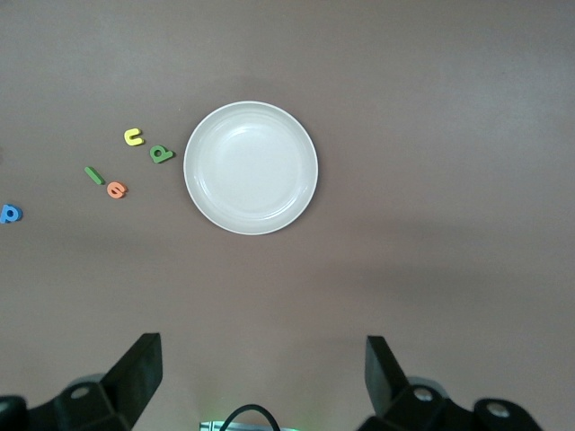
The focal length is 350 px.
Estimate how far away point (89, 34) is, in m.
0.492
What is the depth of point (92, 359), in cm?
61.6
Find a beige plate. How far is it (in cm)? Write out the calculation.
Position in the image: (251, 167)
Opposite edges: (183, 168), (318, 168)
Size in the image = 318 - 183 = 135 px
Physical size: about 20.1 cm
Depth = focal length * physical size / size in the image = 350 * 20.1 / 135 = 52.1 cm
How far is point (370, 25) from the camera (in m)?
0.491
